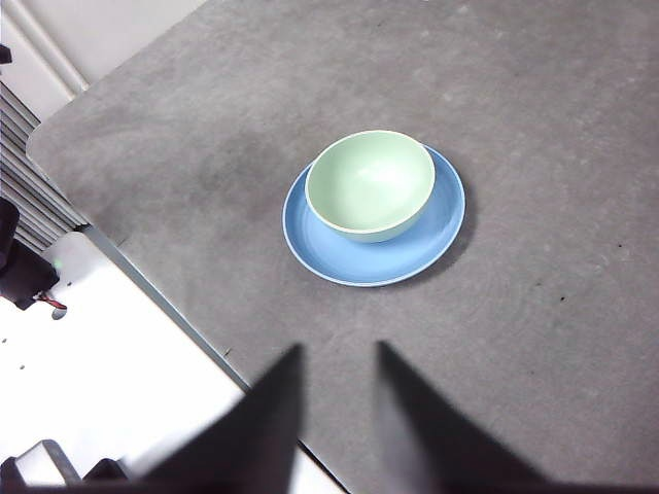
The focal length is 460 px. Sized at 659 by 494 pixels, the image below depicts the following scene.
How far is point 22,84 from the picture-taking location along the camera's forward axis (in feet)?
4.188

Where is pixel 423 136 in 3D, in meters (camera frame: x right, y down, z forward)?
(0.106, -0.134, 0.571)

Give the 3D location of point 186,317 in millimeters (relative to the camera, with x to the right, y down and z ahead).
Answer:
(-163, 78, 504)

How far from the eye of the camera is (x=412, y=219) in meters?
0.458

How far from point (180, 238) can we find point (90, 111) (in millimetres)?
326

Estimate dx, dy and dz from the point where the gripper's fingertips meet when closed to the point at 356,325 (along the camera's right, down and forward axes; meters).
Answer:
(0.018, 0.050, 0.336)

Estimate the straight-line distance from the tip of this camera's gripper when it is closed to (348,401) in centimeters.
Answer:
32.1

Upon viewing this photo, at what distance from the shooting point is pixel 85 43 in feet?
4.293

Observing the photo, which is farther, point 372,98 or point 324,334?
point 372,98

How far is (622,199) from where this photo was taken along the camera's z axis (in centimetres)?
47.3

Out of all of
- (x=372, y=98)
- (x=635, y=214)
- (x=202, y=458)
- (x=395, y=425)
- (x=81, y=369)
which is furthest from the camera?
(x=372, y=98)

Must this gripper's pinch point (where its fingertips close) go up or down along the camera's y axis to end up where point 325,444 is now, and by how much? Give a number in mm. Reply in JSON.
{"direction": "down", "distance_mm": 145}

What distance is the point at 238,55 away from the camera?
731 mm

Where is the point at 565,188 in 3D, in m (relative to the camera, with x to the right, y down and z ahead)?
(0.241, -0.060, 0.492)

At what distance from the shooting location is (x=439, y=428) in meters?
0.079

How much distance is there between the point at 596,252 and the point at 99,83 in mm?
761

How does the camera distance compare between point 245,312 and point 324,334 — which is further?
point 245,312

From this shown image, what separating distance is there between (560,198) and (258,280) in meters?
0.332

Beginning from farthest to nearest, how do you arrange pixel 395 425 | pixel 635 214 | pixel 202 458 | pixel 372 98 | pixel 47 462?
pixel 372 98 → pixel 635 214 → pixel 47 462 → pixel 395 425 → pixel 202 458

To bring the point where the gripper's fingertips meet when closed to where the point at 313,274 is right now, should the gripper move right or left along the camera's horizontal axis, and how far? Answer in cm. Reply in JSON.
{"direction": "left", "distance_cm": 2.7}

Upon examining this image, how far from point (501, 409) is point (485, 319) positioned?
0.081 meters

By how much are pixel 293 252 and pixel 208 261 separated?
0.377 feet

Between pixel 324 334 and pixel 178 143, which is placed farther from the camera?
pixel 178 143

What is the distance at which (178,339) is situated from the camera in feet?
1.612

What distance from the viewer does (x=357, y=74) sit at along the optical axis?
65.4 centimetres

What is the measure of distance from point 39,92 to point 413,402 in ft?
5.124

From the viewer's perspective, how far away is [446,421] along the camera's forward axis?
82 millimetres
